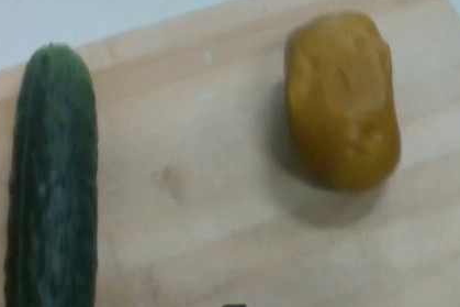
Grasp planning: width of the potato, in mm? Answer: 51 millimetres wide.
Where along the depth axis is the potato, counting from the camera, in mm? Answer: That's 308 millimetres.
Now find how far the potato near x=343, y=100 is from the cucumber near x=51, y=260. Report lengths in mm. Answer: roughly 148 millimetres
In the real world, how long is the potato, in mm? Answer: It measures roughly 92 millimetres.
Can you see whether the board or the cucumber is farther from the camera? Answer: the board
